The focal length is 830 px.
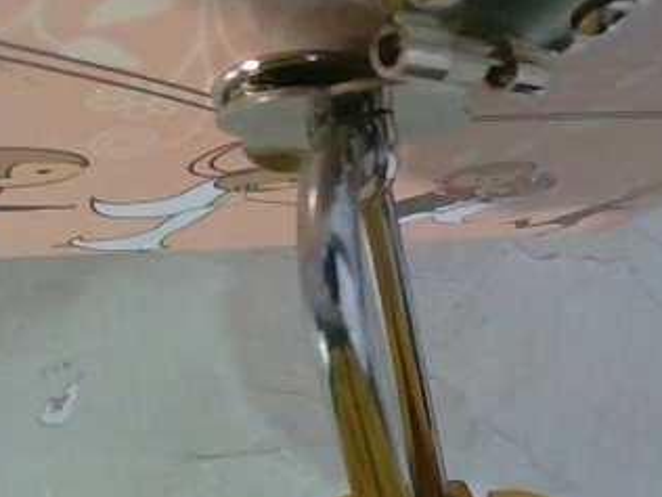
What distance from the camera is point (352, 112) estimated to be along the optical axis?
6.9 cm

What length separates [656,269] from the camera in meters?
0.310

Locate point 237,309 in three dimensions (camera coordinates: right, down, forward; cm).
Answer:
(-2.2, 1.4, 20.1)

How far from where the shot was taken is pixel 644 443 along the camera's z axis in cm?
31.6

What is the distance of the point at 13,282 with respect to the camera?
0.169 meters

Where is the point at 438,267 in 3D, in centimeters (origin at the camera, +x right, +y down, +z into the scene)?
(3.2, 0.5, 23.8)

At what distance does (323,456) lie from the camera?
0.723ft

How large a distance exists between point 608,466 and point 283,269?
0.169m

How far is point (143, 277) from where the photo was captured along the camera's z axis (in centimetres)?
18.6

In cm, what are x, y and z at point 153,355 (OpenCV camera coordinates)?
(-3.9, 2.4, 18.9)

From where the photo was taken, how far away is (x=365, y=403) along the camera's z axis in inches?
2.60

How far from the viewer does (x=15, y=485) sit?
17.4 centimetres

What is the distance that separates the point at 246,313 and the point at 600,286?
0.476 feet

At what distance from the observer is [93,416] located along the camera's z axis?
0.598ft

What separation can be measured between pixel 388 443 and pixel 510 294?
0.198 metres

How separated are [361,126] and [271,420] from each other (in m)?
0.151
